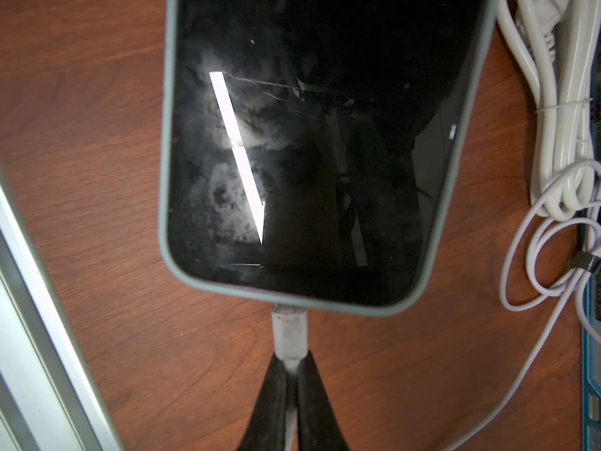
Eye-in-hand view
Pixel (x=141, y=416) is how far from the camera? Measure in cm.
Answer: 16.7 centimetres
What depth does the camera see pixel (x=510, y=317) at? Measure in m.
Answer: 0.233 metres
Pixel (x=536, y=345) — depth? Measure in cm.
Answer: 22.4 centimetres
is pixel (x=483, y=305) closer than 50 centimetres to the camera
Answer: yes
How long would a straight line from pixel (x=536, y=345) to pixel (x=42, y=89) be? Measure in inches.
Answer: 15.1 inches
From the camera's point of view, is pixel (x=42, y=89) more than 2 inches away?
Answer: yes
